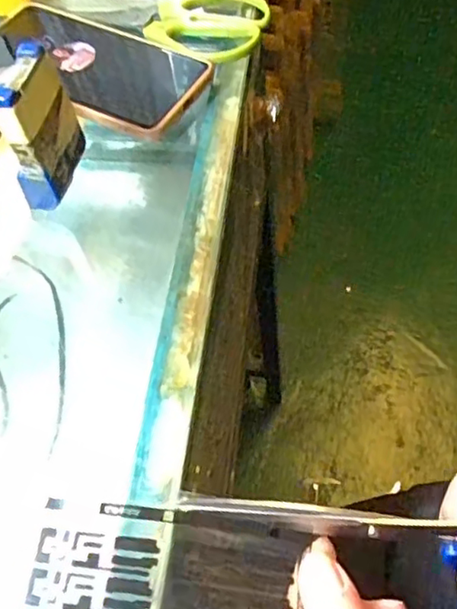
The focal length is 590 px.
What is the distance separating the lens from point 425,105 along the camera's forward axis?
1332mm

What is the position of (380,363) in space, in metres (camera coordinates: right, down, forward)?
(0.282, 0.105, 1.076)

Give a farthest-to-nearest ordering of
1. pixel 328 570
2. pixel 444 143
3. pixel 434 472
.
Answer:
pixel 444 143 → pixel 434 472 → pixel 328 570

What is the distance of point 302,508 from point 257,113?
26.5 cm

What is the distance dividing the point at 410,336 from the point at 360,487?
30.2 cm

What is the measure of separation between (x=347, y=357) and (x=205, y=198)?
2.625 ft

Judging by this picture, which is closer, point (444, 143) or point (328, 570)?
point (328, 570)

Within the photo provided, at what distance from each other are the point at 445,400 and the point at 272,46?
2.123 feet

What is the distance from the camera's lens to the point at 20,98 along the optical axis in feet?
0.919

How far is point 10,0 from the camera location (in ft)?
1.463

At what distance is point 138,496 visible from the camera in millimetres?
259

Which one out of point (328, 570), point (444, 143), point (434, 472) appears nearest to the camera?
point (328, 570)

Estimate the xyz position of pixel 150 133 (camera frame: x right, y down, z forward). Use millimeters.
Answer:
(-45, -104, 357)

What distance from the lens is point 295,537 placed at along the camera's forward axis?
0.237 meters

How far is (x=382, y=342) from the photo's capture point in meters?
1.099

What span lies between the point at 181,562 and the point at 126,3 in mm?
394

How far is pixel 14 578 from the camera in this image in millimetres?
230

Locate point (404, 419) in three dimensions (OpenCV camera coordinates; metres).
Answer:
(0.307, 0.194, 1.012)

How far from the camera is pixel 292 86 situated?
100.9 centimetres

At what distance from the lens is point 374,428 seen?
1.015 metres

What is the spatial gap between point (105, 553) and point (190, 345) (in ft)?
0.334
